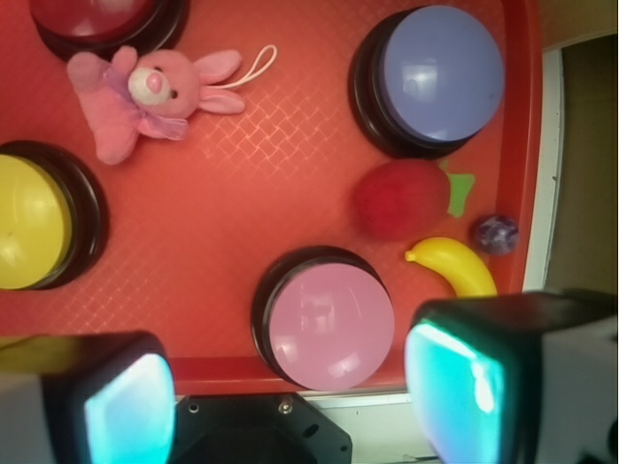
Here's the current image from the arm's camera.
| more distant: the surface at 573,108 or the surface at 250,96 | surface at 573,108 |
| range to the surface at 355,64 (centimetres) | 18 |
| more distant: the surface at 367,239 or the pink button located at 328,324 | surface at 367,239 |
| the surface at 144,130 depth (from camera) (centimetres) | 16 |
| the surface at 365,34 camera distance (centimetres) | 18 |
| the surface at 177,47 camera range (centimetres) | 17 |
